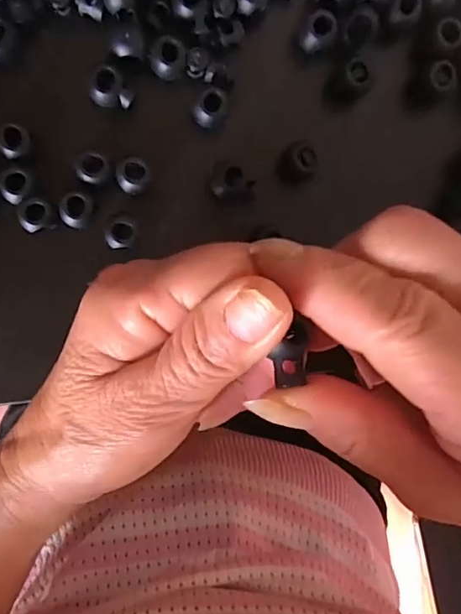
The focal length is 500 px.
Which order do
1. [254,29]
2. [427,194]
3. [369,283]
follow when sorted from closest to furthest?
[369,283]
[254,29]
[427,194]

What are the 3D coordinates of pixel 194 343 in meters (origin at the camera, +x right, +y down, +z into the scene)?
(-0.010, 0.011, 0.138)

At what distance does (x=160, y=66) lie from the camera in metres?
0.206

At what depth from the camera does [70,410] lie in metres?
0.151

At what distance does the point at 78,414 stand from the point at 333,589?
0.193 meters

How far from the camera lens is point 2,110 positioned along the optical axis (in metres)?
0.198

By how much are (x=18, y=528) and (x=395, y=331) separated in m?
0.145

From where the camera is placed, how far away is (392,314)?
12.5 centimetres

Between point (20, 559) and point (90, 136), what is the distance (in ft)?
0.572

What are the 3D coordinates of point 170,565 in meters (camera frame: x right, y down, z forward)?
(-0.034, 0.148, 0.268)

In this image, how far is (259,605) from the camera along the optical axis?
23.7cm

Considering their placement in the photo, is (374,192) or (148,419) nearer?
(148,419)

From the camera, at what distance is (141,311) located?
0.144 meters

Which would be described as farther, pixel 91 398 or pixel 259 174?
pixel 259 174

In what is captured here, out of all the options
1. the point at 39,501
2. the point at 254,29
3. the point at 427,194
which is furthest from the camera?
the point at 427,194

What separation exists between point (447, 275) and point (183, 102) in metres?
0.141

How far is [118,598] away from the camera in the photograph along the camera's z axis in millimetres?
258

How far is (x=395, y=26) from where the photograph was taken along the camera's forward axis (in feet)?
0.724

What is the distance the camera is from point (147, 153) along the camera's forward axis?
22.1cm

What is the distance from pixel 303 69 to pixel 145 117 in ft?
0.240

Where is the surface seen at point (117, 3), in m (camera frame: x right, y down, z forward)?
(-0.044, -0.115, 0.201)

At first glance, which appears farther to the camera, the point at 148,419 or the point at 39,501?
the point at 39,501

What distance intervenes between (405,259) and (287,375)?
0.044 metres
